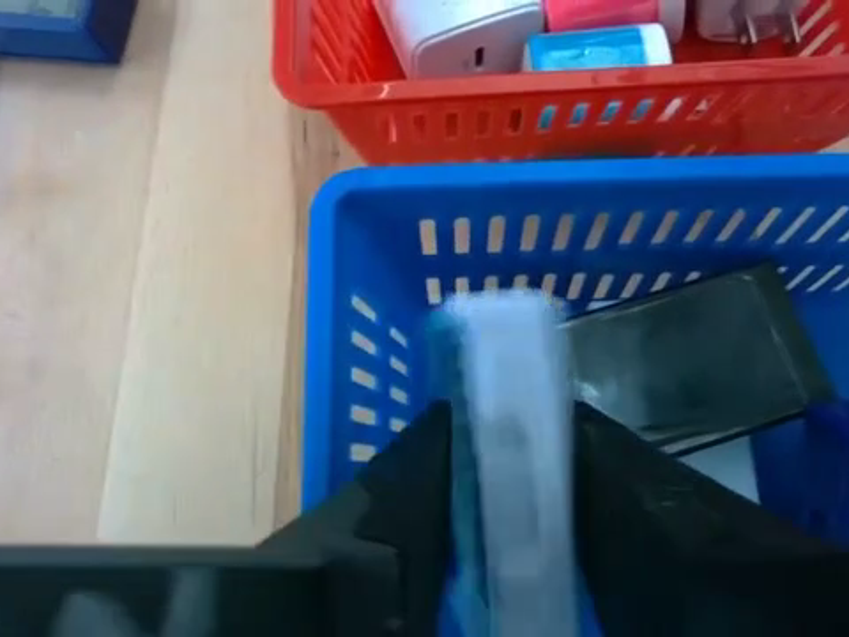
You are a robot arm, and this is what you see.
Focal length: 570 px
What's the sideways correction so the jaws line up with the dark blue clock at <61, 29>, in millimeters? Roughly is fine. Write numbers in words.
One hundred twenty-six millimetres to the left.
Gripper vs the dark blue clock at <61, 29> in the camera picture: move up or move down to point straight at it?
Up.
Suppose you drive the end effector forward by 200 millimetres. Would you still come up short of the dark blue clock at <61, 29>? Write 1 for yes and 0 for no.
0
